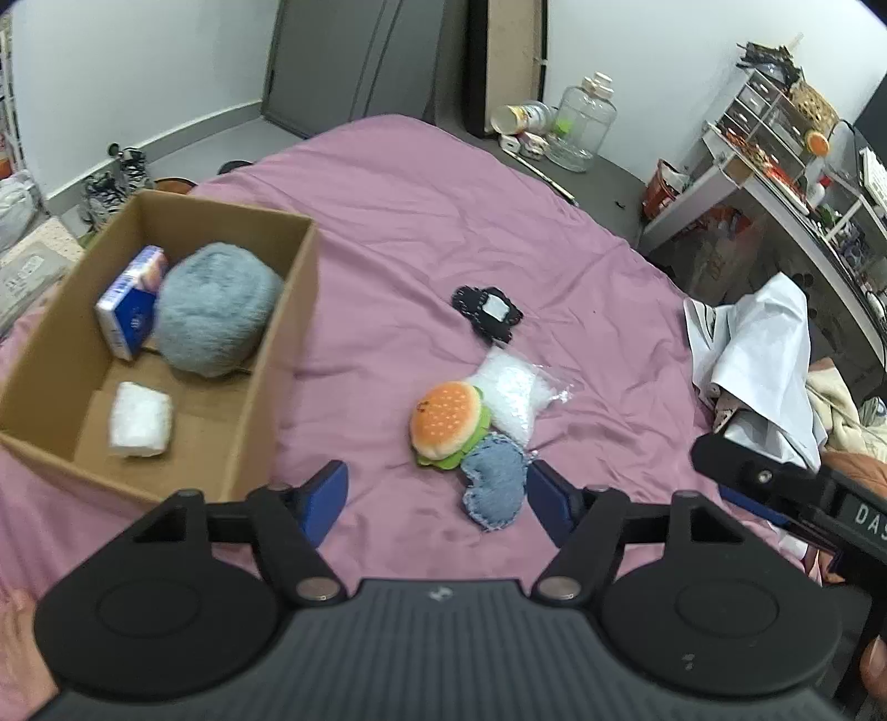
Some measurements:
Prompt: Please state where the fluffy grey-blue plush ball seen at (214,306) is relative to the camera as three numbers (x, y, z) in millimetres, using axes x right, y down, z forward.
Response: (-137, -39, 223)

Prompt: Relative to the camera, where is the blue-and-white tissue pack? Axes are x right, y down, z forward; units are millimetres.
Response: (-215, -42, 221)

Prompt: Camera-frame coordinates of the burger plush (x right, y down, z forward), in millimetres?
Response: (8, 33, 274)

